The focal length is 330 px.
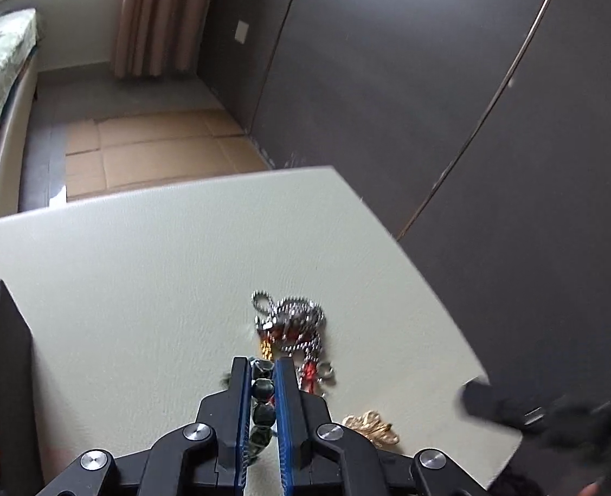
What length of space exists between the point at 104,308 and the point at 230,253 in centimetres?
10.6

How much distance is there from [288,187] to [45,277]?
0.789 ft

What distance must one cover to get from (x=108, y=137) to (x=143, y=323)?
1.087m

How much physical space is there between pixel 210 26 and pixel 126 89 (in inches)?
20.19

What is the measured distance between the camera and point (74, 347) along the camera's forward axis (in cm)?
16.3

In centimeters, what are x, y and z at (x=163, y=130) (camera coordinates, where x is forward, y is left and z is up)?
(111.1, 51.2, 44.9)

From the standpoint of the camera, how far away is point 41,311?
16.7 centimetres

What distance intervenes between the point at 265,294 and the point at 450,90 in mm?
585

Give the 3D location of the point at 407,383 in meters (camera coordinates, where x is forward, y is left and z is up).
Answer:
(0.233, -0.081, -0.101)

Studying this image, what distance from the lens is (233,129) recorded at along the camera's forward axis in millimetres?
1258

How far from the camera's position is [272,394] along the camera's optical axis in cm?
10.6

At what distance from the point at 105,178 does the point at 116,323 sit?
0.866m

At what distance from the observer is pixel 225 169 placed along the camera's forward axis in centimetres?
106.2

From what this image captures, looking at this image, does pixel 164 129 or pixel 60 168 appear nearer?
pixel 60 168

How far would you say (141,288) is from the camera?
21.0cm

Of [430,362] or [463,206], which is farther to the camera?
[463,206]

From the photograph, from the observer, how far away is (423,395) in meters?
0.230

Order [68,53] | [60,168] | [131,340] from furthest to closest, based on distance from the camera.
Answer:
[68,53] → [60,168] → [131,340]

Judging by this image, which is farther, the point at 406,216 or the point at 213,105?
the point at 213,105

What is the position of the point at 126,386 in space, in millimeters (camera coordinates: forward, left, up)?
(163, 104, -80)

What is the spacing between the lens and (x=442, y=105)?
60.1 centimetres

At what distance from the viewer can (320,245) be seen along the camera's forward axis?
29.7 centimetres

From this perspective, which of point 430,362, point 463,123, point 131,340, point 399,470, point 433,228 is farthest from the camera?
point 433,228
